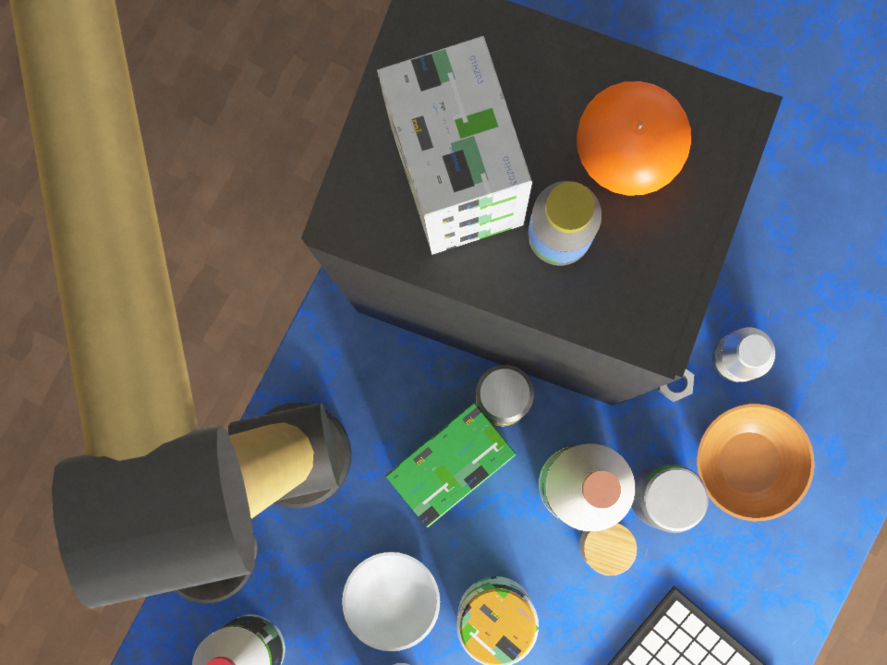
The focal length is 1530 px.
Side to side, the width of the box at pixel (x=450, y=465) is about 0.06 meters.
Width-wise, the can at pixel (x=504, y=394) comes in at 0.05 meters.
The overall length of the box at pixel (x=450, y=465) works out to 0.10 meters.
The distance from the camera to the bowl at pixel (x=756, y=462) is 1.51 meters.
